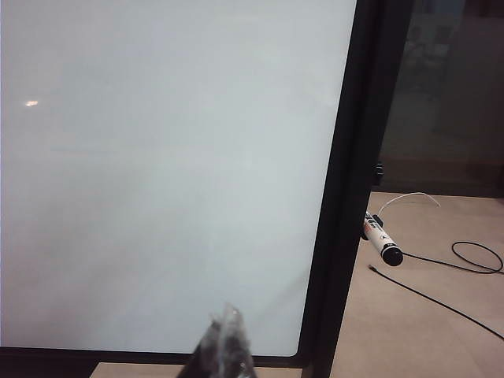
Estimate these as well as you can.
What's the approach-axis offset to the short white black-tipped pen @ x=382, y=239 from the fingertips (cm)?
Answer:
16.6
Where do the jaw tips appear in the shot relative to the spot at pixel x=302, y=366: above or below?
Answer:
above
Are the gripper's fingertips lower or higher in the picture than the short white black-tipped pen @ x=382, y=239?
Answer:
lower
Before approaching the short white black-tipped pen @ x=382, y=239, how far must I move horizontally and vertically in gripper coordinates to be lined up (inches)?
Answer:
right by 4.2, down by 4.2
